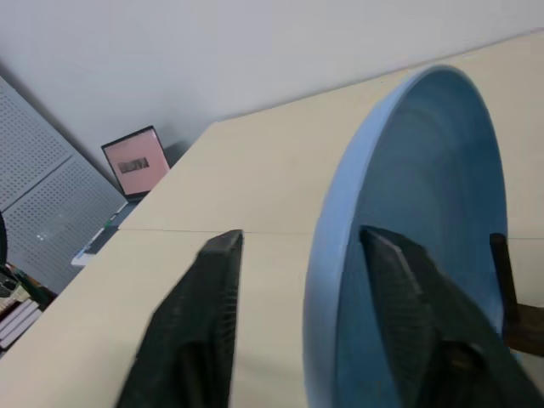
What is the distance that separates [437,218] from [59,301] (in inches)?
24.60

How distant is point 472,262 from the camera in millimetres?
193

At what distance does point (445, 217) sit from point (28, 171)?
4.458ft

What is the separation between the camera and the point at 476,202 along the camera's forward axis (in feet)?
0.641

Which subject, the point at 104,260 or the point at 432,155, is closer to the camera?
the point at 432,155

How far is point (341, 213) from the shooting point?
0.301ft

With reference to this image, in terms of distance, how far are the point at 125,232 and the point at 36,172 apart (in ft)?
2.519

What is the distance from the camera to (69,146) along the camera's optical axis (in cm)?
124.9

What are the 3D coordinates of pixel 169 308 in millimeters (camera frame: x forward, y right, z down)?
(69, -20, 22)

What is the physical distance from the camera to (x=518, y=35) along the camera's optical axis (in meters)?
0.477

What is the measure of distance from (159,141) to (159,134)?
3.4cm

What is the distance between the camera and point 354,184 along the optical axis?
0.093 m

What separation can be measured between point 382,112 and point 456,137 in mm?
91

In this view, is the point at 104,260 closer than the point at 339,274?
No

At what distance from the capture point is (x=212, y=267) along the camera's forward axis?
75 millimetres

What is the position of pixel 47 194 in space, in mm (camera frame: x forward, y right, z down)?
(1202, -798, -35)

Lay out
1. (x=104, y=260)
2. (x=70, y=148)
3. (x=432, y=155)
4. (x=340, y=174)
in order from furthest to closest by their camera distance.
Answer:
(x=70, y=148), (x=104, y=260), (x=432, y=155), (x=340, y=174)

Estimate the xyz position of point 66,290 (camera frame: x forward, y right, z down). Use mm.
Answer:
(595, -360, 155)

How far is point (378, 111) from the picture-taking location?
0.108 metres

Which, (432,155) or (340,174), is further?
(432,155)

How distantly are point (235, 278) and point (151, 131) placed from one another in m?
0.971

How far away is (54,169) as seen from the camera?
3.990 ft

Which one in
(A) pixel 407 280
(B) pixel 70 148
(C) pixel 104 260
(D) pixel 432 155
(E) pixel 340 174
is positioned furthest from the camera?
(B) pixel 70 148
